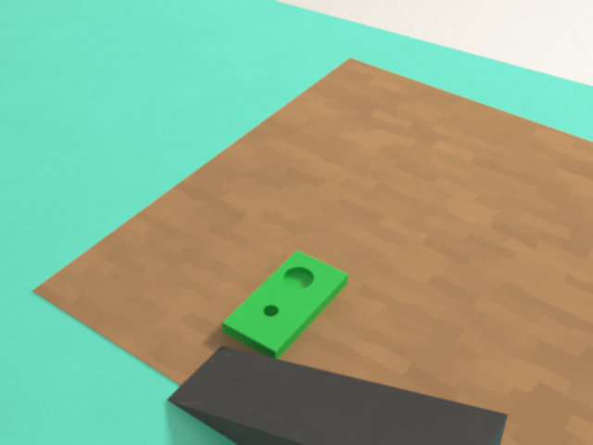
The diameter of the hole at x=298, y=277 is 2.2 centimeters.
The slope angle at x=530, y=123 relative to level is 3 deg.
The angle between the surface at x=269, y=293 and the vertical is 90 deg.
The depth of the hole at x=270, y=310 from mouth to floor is 0.9 centimeters.
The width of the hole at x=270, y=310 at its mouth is 1.1 centimeters.
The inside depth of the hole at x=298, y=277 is 0.5 centimeters.
